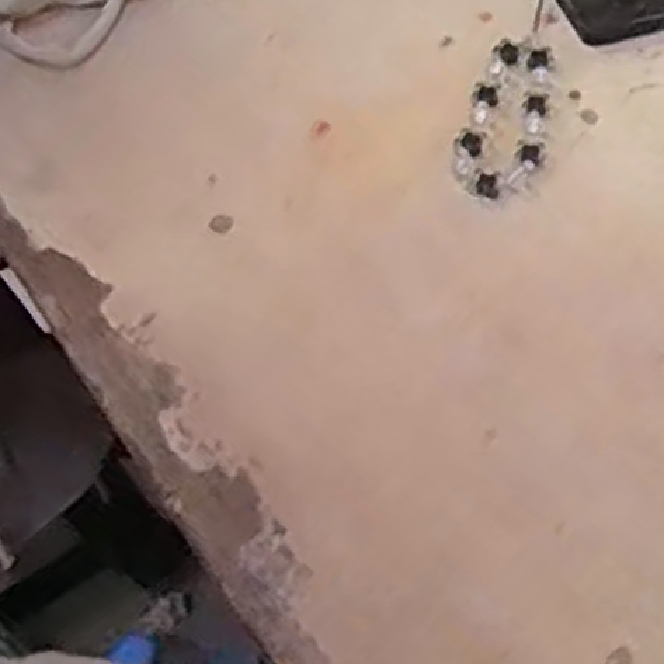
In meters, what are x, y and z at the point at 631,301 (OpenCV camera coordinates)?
(0.132, -0.013, 0.466)

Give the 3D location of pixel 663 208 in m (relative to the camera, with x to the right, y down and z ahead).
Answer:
(0.155, -0.058, 0.491)

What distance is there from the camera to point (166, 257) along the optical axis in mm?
511

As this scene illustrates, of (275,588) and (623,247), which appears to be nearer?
(275,588)

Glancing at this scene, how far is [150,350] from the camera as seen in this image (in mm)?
484

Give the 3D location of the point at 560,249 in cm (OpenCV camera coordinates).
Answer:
(10.5, -3.8, 48.7)

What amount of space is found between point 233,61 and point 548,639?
340 millimetres

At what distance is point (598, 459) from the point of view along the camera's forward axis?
428 millimetres

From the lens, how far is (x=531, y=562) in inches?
16.06

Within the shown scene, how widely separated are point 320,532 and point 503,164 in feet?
0.651

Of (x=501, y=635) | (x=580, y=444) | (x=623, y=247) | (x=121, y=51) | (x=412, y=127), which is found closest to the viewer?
(x=501, y=635)

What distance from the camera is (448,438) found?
444 mm

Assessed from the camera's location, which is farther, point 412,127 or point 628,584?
point 412,127

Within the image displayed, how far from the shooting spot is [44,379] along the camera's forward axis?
726 mm

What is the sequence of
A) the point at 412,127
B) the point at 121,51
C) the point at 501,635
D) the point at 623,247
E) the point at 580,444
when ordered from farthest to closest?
the point at 121,51, the point at 412,127, the point at 623,247, the point at 580,444, the point at 501,635

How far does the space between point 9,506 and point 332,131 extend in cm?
39.7

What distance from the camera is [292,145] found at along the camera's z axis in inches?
21.19

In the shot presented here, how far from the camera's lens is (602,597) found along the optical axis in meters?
0.397

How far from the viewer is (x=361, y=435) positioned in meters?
0.447

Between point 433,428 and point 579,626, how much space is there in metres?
0.099

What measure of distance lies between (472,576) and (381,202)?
18.9 cm

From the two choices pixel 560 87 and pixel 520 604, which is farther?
pixel 560 87
